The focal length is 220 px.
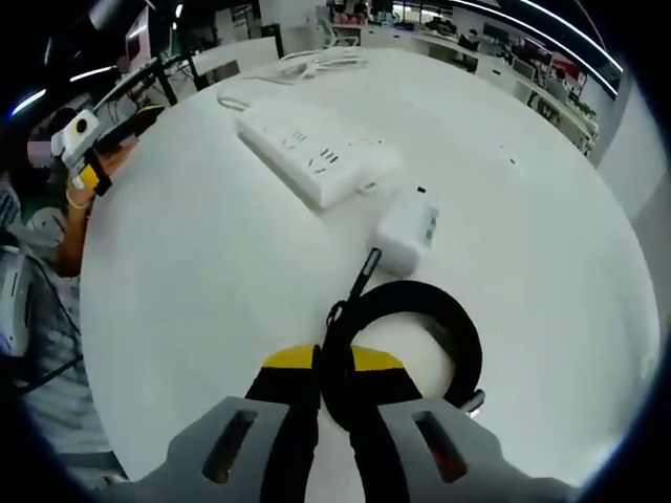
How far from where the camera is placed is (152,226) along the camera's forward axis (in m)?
0.18

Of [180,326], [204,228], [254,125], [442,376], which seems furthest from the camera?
[254,125]

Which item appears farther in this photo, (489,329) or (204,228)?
(204,228)

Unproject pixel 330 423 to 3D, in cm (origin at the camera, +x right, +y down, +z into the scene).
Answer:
(-0.2, 10.1, 10.0)

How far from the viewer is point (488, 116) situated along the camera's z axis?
0.29 meters

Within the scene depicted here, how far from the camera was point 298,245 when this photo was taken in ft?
0.53

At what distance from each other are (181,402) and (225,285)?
101 millimetres

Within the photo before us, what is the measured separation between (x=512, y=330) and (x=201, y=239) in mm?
265

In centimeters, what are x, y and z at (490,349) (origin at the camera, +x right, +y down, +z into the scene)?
(10.9, 6.9, 11.5)

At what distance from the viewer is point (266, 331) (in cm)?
13.2

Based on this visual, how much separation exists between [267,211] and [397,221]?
0.11m

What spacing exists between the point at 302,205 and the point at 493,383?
0.666 feet

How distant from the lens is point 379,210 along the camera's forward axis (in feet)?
0.57

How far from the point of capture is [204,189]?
0.20 meters

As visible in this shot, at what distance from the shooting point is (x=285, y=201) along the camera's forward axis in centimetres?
18.4

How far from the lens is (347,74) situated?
1.208 feet

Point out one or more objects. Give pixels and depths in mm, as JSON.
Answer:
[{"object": "power strip", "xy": [316, 155], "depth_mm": 171}, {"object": "white charger", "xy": [406, 233], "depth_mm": 125}, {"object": "counter", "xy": [210, 272], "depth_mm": 154}]

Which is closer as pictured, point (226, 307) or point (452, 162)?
point (226, 307)
